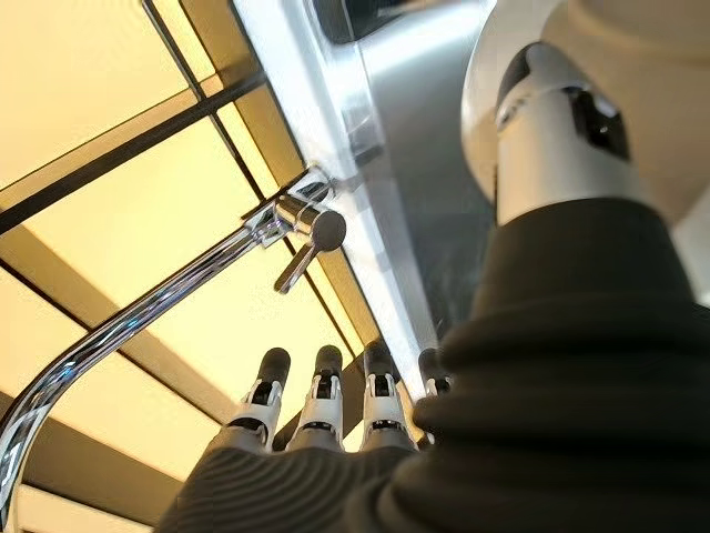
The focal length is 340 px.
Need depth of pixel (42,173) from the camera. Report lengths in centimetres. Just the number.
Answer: 29.5
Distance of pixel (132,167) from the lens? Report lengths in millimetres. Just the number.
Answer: 334
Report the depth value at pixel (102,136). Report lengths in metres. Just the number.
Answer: 0.307
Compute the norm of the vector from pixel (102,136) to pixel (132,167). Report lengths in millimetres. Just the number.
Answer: 35
